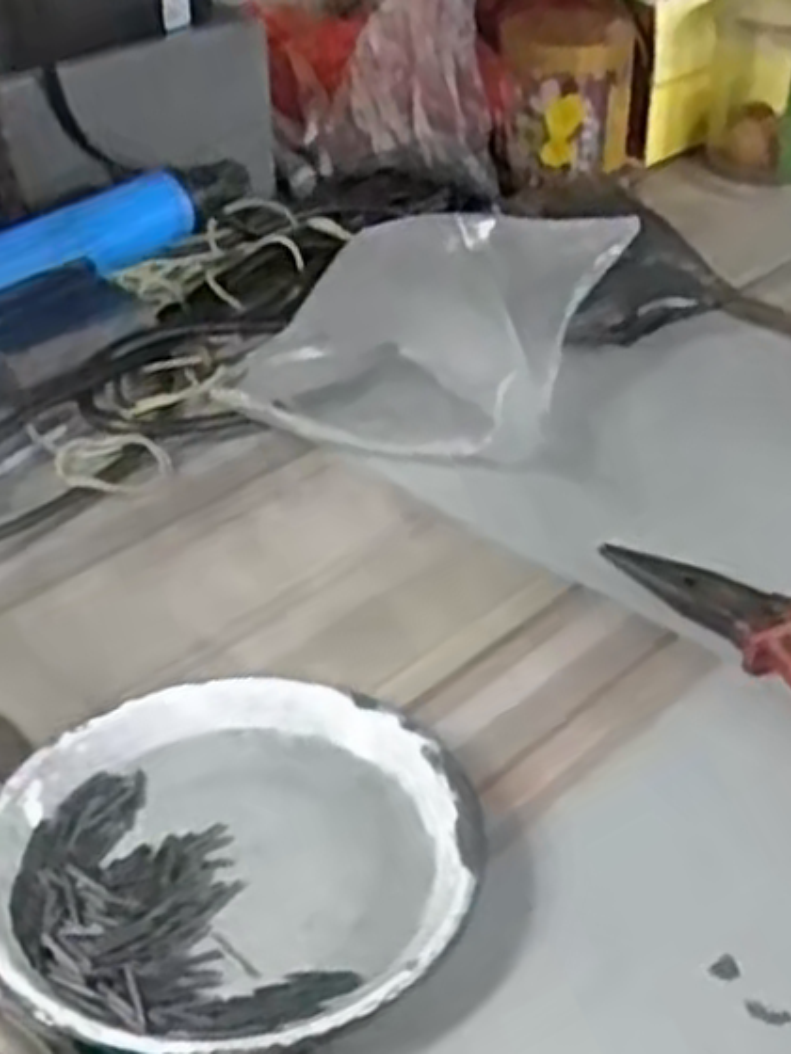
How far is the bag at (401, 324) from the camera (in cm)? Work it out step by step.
Edge pixels: (216, 395), (637, 220)
Physical span ~ 20.2 cm
Span in pixels = sqrt((637 - 216)**2 + (395 - 220)**2) = 456 px
Focal length ~ 1410 px
Depth = focal length * physical span / span in pixels = 1410 * 20.2 / 456 = 62.5 cm
